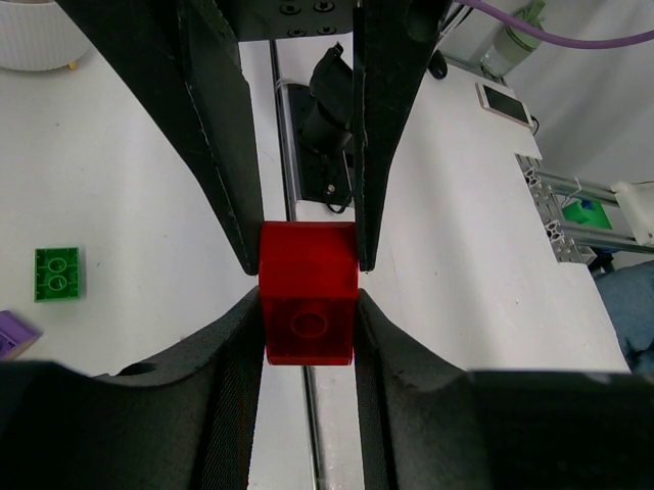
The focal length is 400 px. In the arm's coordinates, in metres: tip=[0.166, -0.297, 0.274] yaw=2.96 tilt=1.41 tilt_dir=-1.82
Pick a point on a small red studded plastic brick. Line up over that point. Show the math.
Small red studded plastic brick: pixel (310, 262)
Spot straight below the gripper: (309, 294)
Offset right in the picture: about -0.011 m
Offset up in the picture: about -0.002 m
Picture right, in the arm's axes = (cos(yaw), sin(yaw)) = (cos(2.96), sin(2.96)) = (-0.984, 0.181)
Picture up, in the arm's axes = (-sin(yaw), cos(yaw)) = (-0.181, -0.984)
Move = offset right * picture right + offset up * picture up = -0.011 * (-0.984, 0.181) + (-0.002) * (-0.181, -0.984) = (0.011, 0.000) m
Target = tip + move = (0.166, -0.297) + (0.011, 0.000) = (0.177, -0.297) m
Length of the move = sqrt(0.011^2 + 0.000^2) = 0.011 m
Already lined up (within 0.02 m)? 0.011 < 0.02, so yes
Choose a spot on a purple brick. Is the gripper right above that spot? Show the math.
Purple brick: pixel (18, 336)
Spot straight below the gripper: (309, 294)
Offset right in the picture: about -0.146 m
Offset up in the picture: about 0.029 m, ignoring height (the point only appears below the landing spot because of the viewpoint)
Picture right, in the arm's axes = (cos(yaw), sin(yaw)) = (cos(2.96), sin(2.96)) = (-0.984, 0.181)
Picture up, in the arm's axes = (-sin(yaw), cos(yaw)) = (-0.181, -0.984)
Move = offset right * picture right + offset up * picture up = -0.146 * (-0.984, 0.181) + 0.029 * (-0.181, -0.984) = (0.138, -0.055) m
Target = tip + move = (0.166, -0.297) + (0.138, -0.055) = (0.304, -0.352) m
Length of the move = sqrt(0.138^2 + (-0.055)^2) = 0.149 m
Lined up (within 0.02 m)? 0.149 >= 0.02, so no
